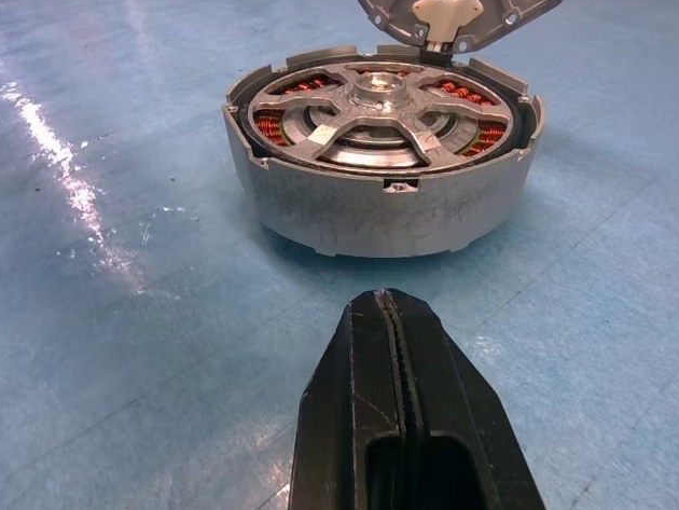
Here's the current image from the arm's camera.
### Let me know the depth of the spoked rotor at column 380, row 110. Spell it out. (Use 'unknown' if it's out of view.)
One hundred twenty-four millimetres.

### Find the motor housing and give the pixel. (Use 'unknown' if it's out of view.)
column 380, row 208

